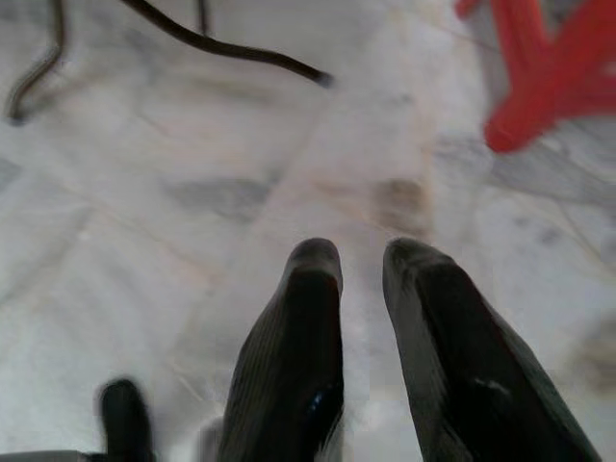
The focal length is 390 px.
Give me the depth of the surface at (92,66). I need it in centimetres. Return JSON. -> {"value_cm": 83.7}
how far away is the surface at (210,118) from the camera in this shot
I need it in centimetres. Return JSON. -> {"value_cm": 79.7}
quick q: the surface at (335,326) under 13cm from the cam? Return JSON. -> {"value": true}
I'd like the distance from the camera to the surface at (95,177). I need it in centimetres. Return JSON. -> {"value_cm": 78.3}
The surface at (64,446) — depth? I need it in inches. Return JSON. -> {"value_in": 25.2}
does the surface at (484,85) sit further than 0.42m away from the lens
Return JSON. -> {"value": true}
